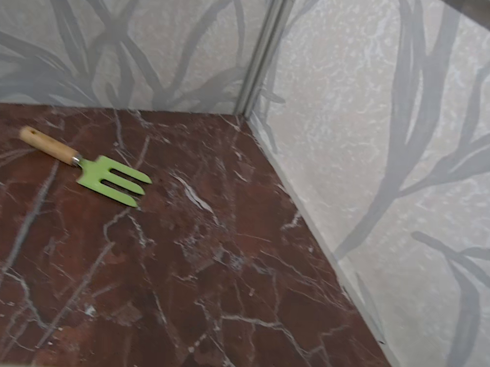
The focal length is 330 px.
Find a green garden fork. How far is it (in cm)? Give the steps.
Location: (97, 171)
Edges: (21, 139), (143, 192)
Size in pixels = √((143 - 21)² + (192 - 139)²) = 133 px
True size ≈ 18.6 cm
Depth = focal length · true size / size in pixels = 330 · 18.6 / 133 = 46.2 cm
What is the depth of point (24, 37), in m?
0.528
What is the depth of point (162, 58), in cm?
63.7
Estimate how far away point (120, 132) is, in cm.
57.9
